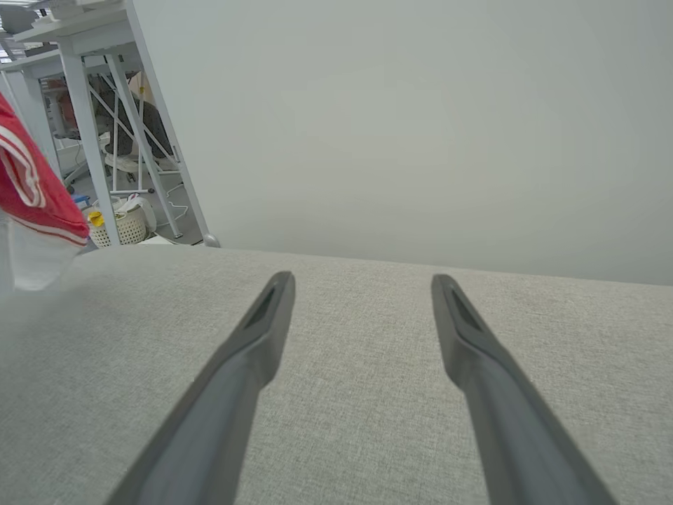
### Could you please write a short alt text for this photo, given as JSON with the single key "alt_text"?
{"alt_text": "A two-fingered gripper over a grey fabric-like surface, with a pale panel behind it and white table frames in the background"}

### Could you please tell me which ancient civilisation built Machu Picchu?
The Inca civilisation

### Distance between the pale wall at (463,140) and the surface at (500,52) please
~111 mm

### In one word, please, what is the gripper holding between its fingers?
Nothing

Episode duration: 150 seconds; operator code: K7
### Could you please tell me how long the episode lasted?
150 seconds

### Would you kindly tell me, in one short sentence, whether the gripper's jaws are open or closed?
The gripper's jaws are open.

